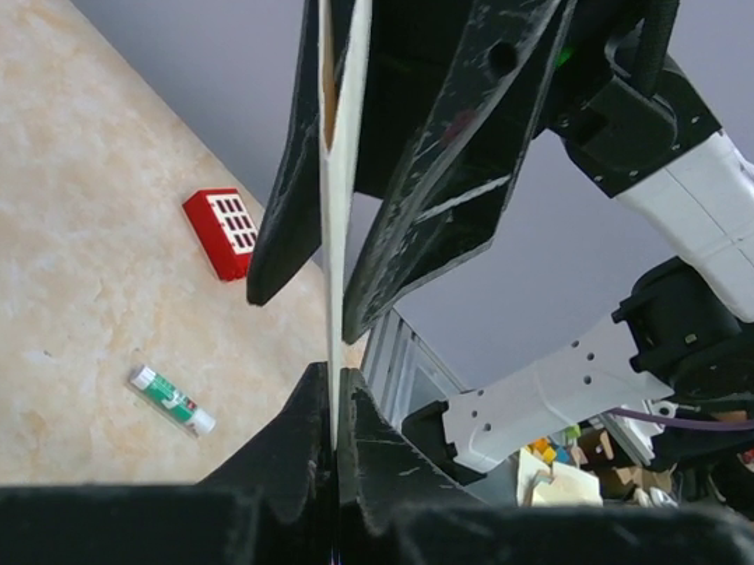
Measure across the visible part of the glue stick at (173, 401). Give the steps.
Real size ≈ 8.5 cm
Edge pixels: (136, 370), (209, 432)
Apparent size = √((209 - 136)² + (432 - 370)²) = 96 px
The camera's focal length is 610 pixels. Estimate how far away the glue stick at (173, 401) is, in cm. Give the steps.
Depth = focal length · real size / apparent size = 610 · 8.5 / 96 = 54.0 cm
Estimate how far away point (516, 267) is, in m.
0.834
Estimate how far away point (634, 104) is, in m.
0.255
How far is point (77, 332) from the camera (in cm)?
50.0
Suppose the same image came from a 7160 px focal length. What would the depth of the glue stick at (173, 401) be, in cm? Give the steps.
Depth = focal length · real size / apparent size = 7160 · 8.5 / 96 = 634.0 cm
